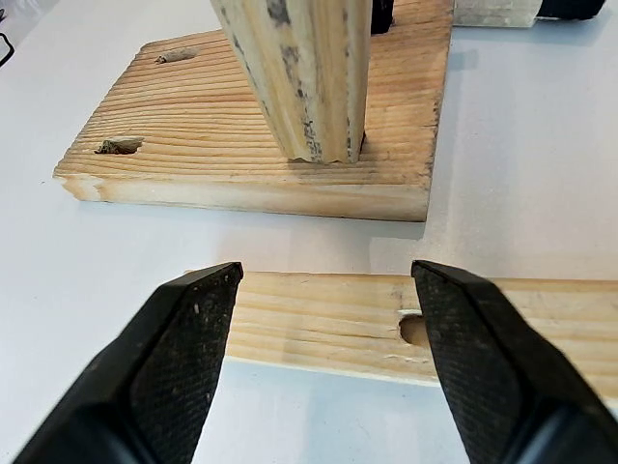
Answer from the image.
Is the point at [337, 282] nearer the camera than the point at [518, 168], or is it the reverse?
the point at [337, 282]
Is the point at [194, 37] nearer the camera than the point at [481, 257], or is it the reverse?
the point at [481, 257]
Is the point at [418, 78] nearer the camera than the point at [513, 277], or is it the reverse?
the point at [513, 277]
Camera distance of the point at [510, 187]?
0.131 m
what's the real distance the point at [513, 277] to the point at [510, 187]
0.044 m
